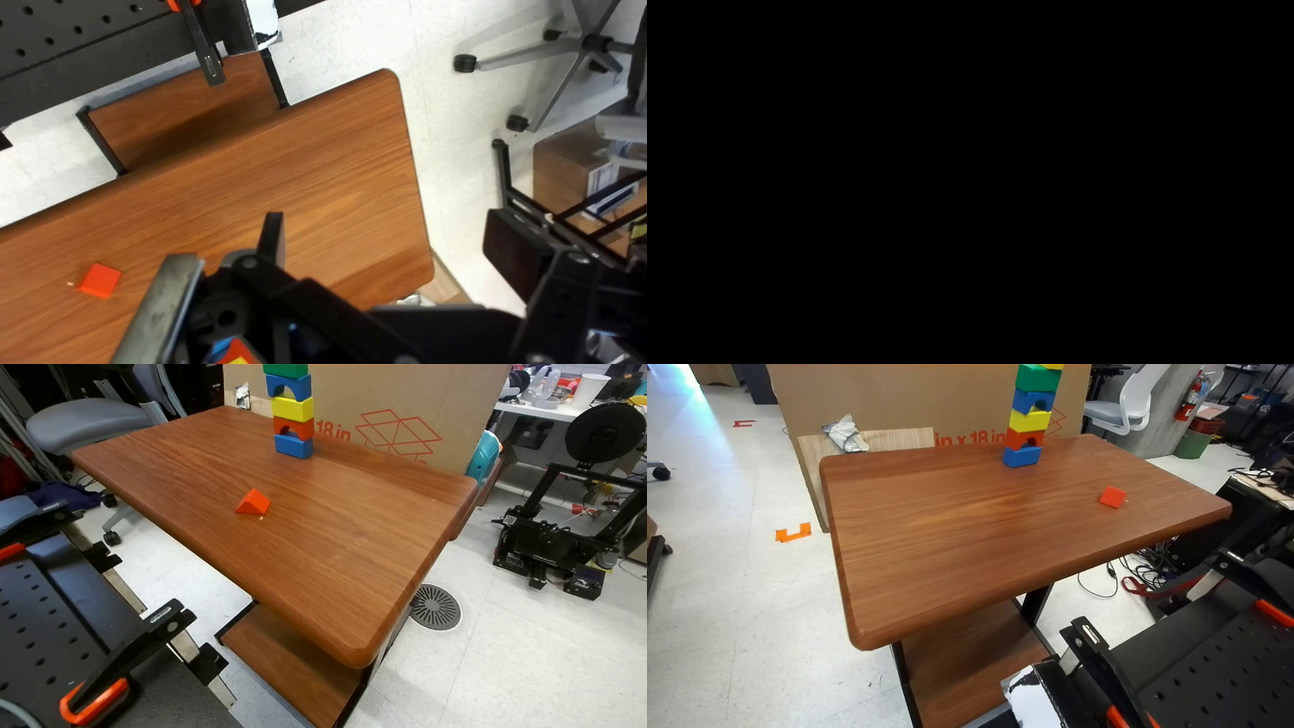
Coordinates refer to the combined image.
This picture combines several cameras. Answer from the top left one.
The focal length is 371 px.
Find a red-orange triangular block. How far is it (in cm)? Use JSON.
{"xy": [101, 280], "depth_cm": 37.8}
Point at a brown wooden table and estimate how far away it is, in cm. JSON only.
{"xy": [328, 167], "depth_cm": 41.2}
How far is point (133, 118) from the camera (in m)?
0.899
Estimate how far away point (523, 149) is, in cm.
147.4
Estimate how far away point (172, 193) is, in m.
0.371
